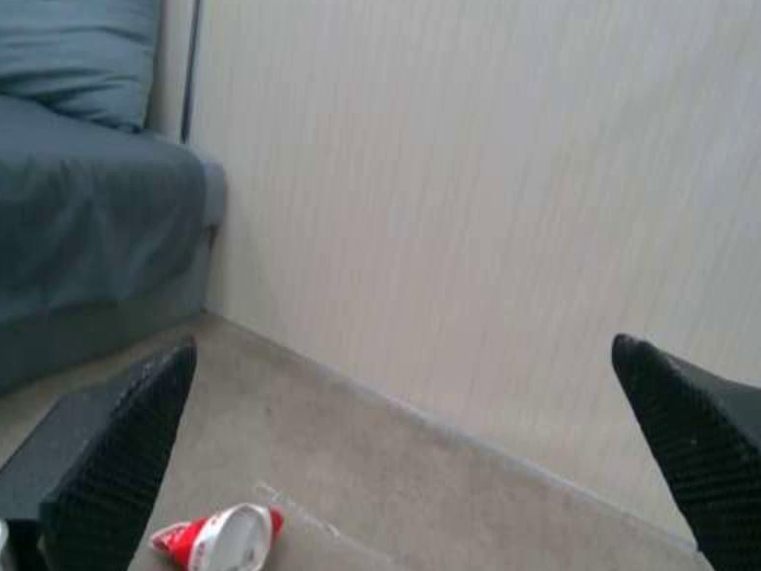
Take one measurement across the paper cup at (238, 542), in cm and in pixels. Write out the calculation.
Physical span ≈ 13.4 cm
Edge pixels: (173, 562), (282, 529)
Span in the image = √((282 − 173)² + (562 − 529)²) = 114 px
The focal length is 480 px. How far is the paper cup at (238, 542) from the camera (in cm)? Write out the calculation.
Distance = focal length × physical span ÷ span in the image = 480 × 13.4 ÷ 114 = 56.4 cm
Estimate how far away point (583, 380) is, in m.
0.957
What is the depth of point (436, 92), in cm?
93.6
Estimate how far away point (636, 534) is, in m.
0.930
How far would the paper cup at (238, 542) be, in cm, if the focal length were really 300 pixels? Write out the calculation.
Distance = focal length × physical span ÷ span in the image = 300 × 13.4 ÷ 114 = 35.3 cm
